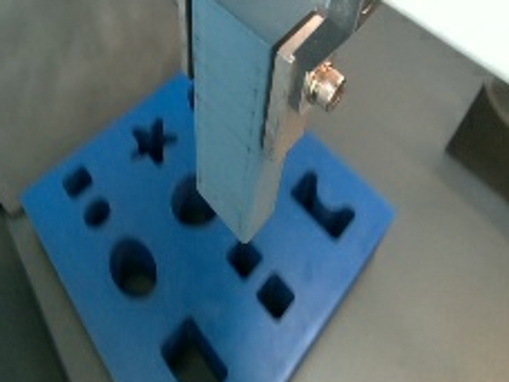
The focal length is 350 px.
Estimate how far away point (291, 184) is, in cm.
30.5
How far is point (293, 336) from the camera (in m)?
0.242
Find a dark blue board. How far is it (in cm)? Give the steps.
Location: (164, 293)
Endpoints: (87, 144), (300, 357)
Span in the image = sqrt((300 - 87)^2 + (357 - 144)^2) = 301 px
Actual span ≈ 22.6 cm
Distance = focal length * actual span / span in the image = 350 * 22.6 / 301 = 26.3 cm
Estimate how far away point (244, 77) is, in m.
0.124
